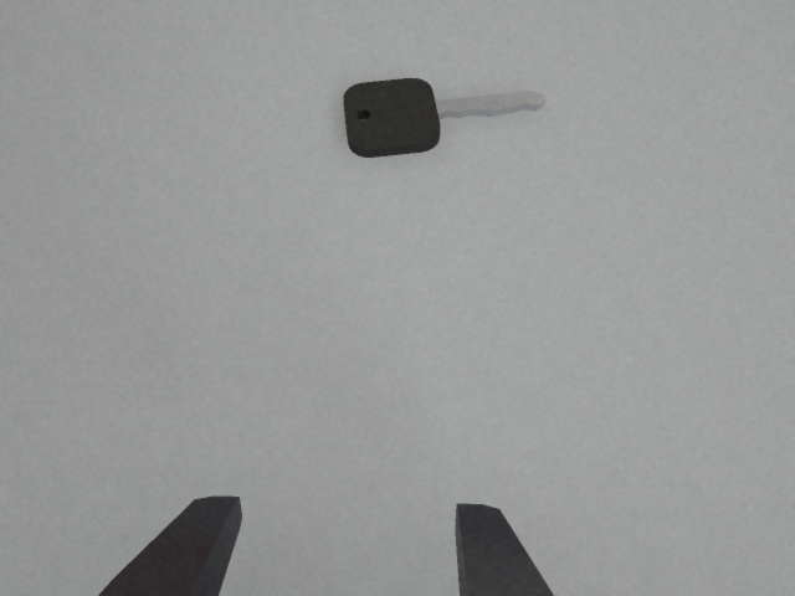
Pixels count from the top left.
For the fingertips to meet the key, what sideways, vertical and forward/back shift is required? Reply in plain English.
11mm right, 58mm up and 90mm forward, gripper frame.
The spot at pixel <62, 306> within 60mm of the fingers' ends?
no
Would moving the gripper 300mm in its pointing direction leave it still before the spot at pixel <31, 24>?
no
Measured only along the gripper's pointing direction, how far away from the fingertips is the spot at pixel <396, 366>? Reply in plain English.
Approximately 33mm.
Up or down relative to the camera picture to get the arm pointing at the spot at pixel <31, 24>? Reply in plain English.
Head up to aim at the spot at pixel <31, 24>.
